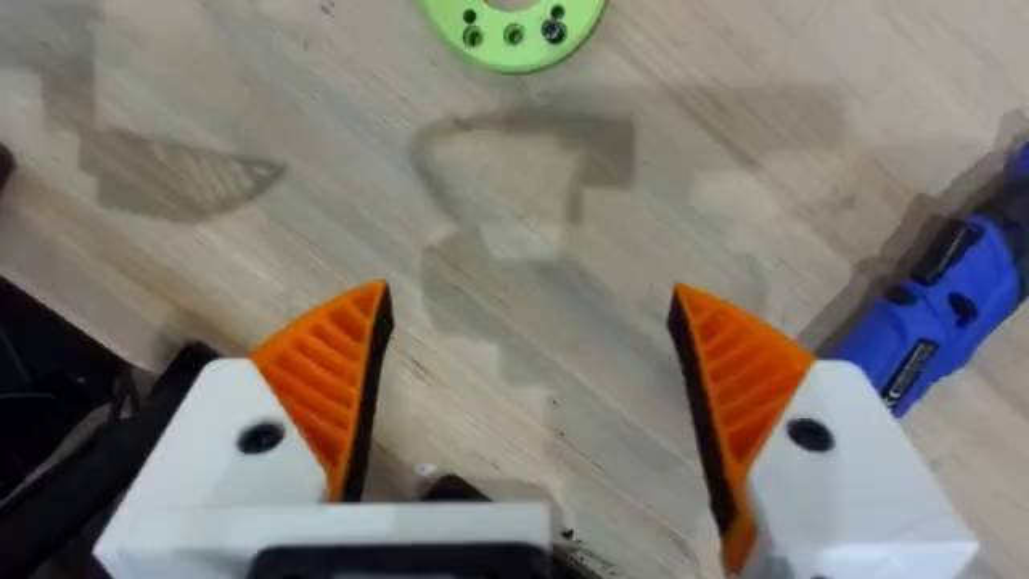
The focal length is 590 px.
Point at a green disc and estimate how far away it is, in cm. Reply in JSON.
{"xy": [516, 41], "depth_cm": 28.0}
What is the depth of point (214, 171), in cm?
31.5
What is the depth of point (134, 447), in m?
0.282
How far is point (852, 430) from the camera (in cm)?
11.5
